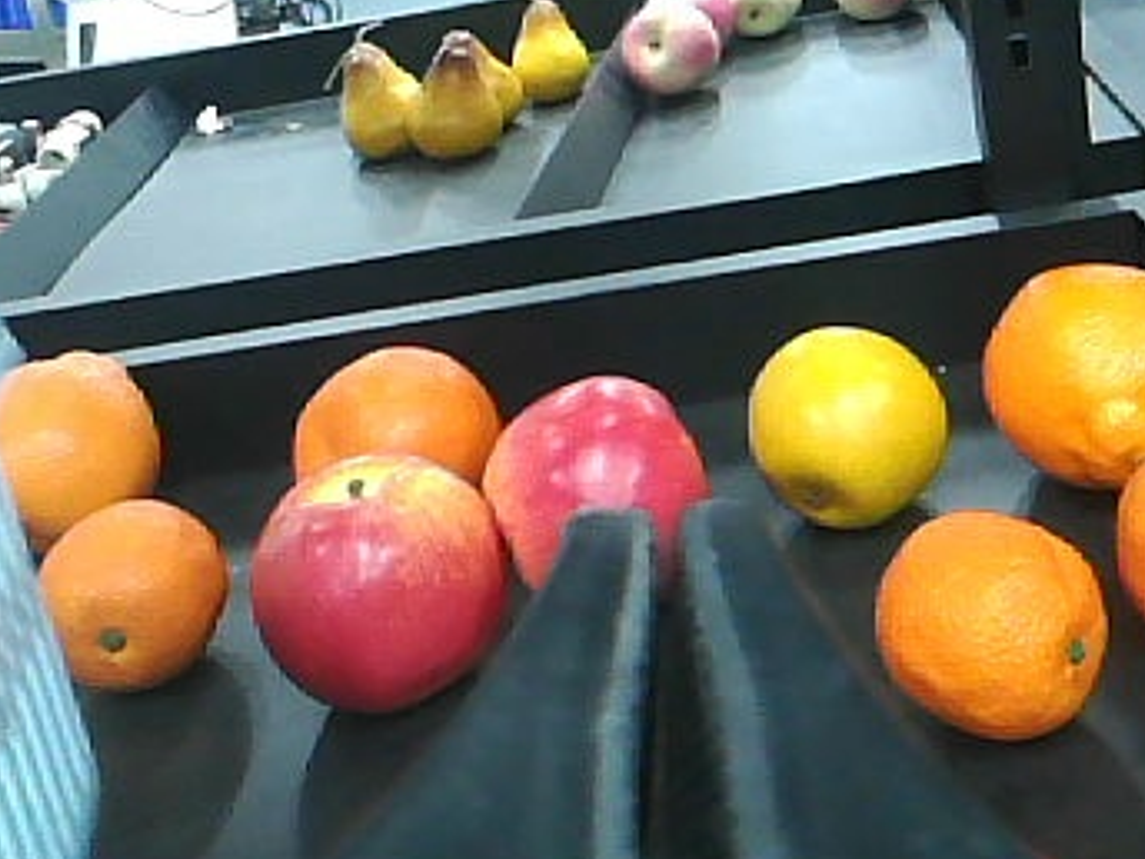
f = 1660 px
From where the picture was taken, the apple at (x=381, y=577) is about 59.1 centimetres away.
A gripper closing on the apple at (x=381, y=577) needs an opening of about 9.3 centimetres.
